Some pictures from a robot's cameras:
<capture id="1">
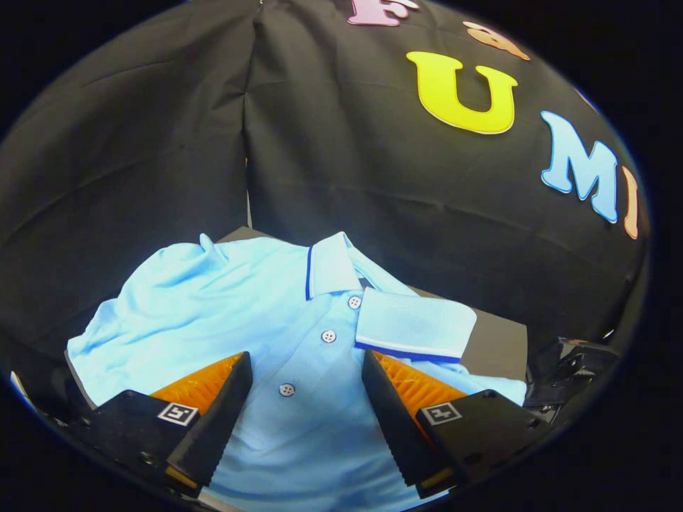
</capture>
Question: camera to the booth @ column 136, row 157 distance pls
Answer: 13.3 in, roughly.

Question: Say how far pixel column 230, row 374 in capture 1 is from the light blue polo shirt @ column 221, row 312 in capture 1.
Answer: 2.9 in or so.

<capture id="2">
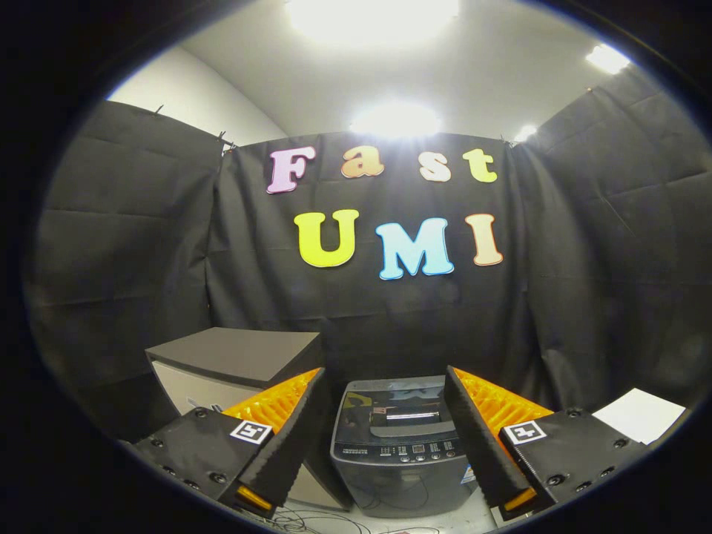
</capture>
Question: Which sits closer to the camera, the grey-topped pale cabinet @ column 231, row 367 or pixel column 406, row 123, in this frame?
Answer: The grey-topped pale cabinet @ column 231, row 367, by the look of it.

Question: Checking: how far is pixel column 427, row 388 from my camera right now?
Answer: It's about 22.3 in away.

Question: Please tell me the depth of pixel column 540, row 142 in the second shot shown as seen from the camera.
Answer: About 33.0 in.

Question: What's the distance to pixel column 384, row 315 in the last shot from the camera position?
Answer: Approximately 43.1 in.

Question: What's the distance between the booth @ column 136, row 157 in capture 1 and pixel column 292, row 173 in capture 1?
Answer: About 17.6 in.

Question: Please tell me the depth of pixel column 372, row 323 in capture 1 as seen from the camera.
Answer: The camera is 6.0 in from pixel column 372, row 323 in capture 1.

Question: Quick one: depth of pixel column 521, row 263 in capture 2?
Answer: I'd say 40.1 in.

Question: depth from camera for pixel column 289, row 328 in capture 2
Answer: It's roughly 44.2 in from the lens.

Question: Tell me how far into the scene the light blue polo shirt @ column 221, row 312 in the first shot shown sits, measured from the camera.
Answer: 6.3 in, roughly.

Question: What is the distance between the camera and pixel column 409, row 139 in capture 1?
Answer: Pixel column 409, row 139 in capture 1 sits about 21.4 in away.

